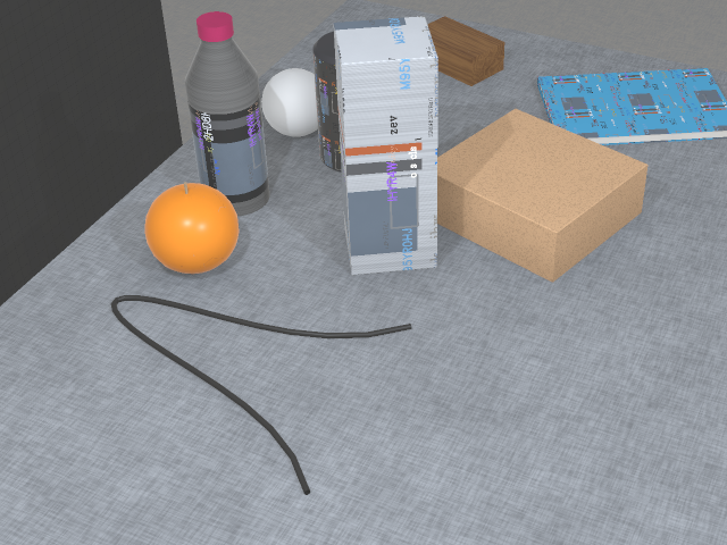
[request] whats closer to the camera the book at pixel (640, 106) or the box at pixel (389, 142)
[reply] the box
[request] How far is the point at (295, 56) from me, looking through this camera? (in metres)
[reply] around 1.318 metres
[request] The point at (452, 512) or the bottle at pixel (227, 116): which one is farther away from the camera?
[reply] the bottle at pixel (227, 116)
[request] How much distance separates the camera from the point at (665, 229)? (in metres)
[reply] around 1.044 metres
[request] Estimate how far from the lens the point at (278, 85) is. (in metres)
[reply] around 1.145 metres
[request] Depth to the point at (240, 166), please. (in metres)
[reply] around 1.050 metres
